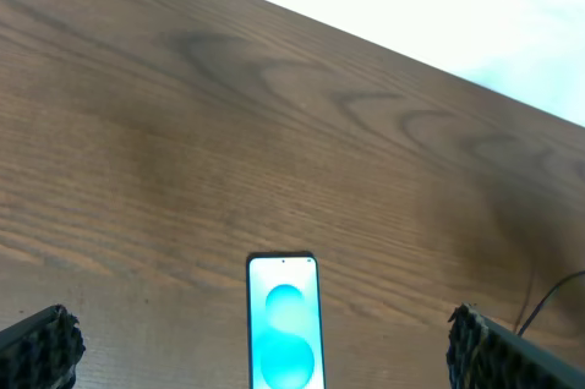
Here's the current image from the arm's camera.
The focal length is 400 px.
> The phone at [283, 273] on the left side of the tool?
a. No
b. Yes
a
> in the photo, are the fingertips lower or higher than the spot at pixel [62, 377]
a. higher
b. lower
a
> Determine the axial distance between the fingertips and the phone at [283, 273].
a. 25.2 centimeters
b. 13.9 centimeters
a
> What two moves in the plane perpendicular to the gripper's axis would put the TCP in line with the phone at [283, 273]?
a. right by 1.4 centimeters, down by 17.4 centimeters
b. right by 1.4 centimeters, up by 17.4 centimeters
a
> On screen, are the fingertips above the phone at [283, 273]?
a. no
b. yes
a
